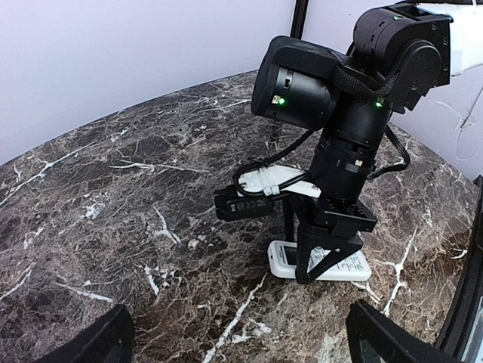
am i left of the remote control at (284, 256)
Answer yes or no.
yes
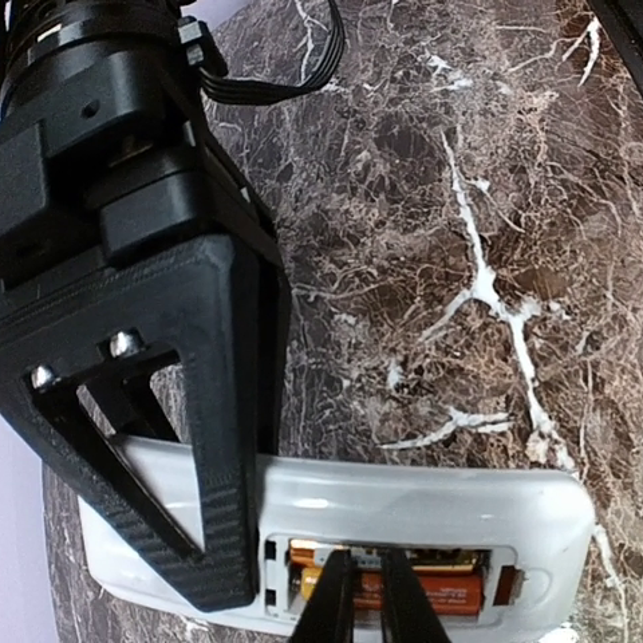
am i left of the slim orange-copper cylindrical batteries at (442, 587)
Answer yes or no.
yes
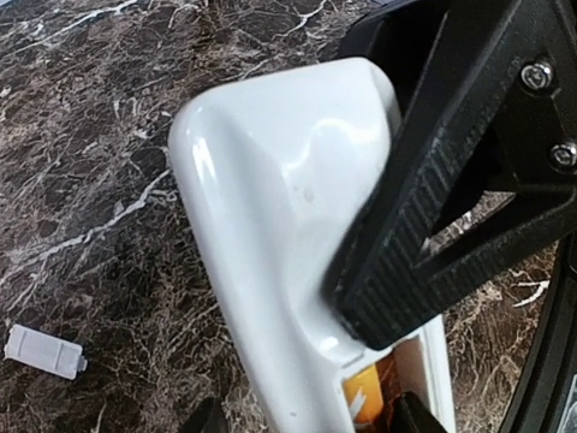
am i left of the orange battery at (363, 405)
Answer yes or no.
yes
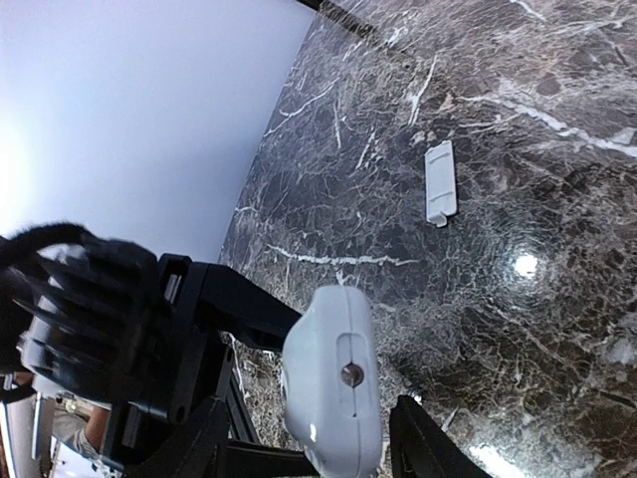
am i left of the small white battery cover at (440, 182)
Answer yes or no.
yes
